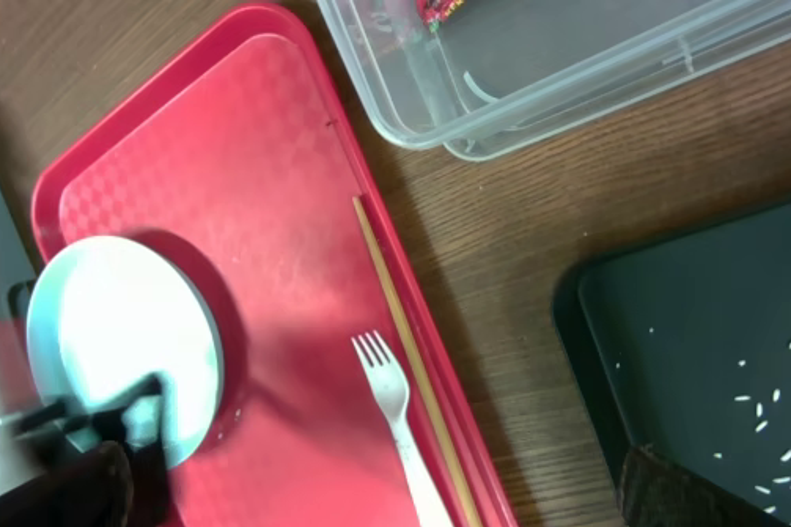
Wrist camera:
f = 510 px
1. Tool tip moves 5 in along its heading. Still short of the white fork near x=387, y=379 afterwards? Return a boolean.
True
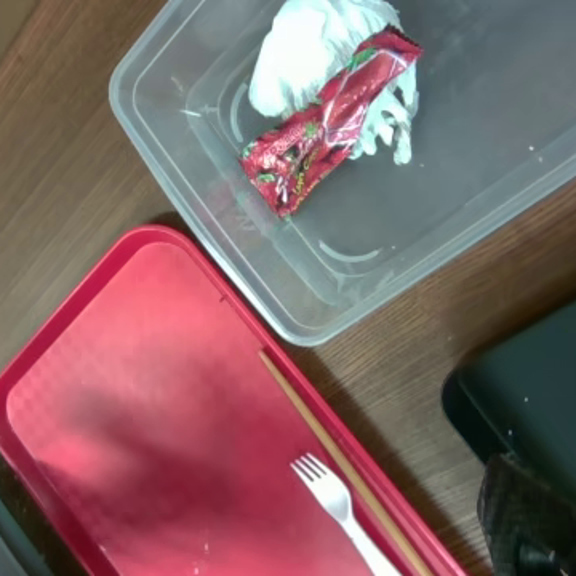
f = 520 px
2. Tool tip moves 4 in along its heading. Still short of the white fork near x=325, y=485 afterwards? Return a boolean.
True
